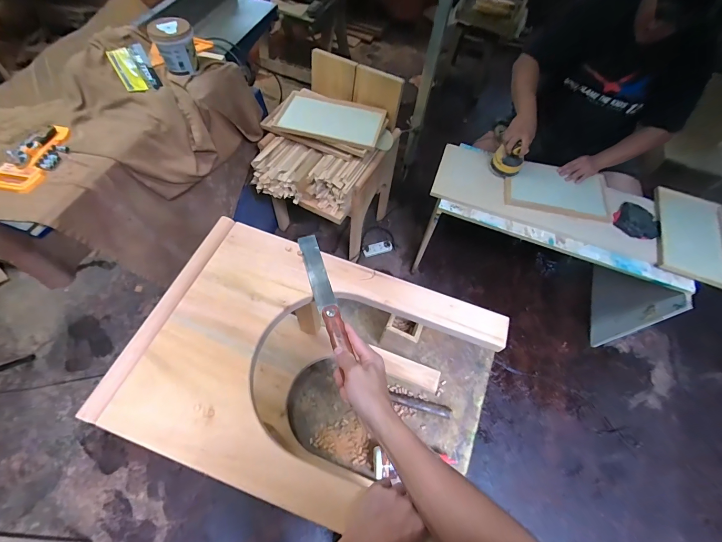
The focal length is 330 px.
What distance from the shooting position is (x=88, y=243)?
92.9cm

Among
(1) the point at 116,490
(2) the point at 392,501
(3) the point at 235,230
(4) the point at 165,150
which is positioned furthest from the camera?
(1) the point at 116,490

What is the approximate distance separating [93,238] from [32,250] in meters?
0.316

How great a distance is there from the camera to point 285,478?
1.434 feet

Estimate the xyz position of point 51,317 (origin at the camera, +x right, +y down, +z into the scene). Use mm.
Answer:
(-1495, 223, 1575)

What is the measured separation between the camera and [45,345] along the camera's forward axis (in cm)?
150.0

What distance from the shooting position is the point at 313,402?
3.010 ft

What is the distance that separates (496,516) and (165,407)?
0.444m

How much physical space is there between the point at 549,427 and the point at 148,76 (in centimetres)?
204.7

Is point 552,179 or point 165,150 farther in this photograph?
point 552,179

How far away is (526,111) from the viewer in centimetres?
123.5

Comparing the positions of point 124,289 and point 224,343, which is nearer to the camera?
point 224,343

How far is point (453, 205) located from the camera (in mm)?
1326

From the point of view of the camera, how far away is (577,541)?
1.287 meters

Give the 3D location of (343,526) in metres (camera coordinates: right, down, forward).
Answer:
(-0.023, 0.322, 0.411)

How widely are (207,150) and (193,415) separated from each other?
972mm

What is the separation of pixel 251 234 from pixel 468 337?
1.415 feet

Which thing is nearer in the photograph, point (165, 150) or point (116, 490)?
point (165, 150)

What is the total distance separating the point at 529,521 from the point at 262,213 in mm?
1821

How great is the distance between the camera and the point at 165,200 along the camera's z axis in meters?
1.132

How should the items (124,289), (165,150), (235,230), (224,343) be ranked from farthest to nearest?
(124,289) → (165,150) → (235,230) → (224,343)

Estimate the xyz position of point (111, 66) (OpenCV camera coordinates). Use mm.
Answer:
(-788, -646, 1028)

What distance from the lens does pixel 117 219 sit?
0.999 m
